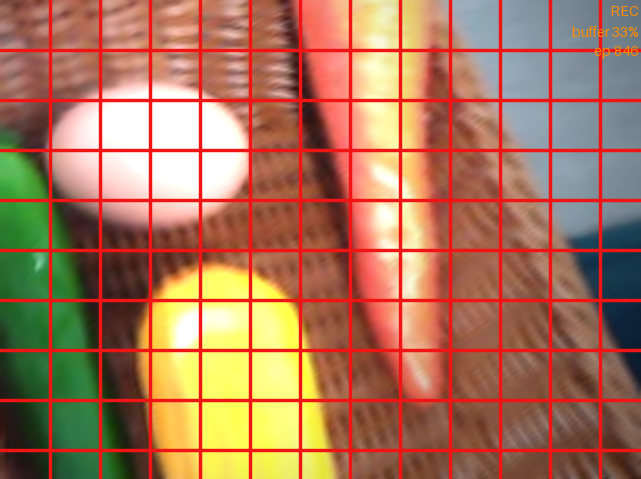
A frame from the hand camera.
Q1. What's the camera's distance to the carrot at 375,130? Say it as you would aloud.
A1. Two hundred eighty-seven millimetres

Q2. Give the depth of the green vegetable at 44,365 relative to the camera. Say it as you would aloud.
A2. Two hundred fifty-nine millimetres

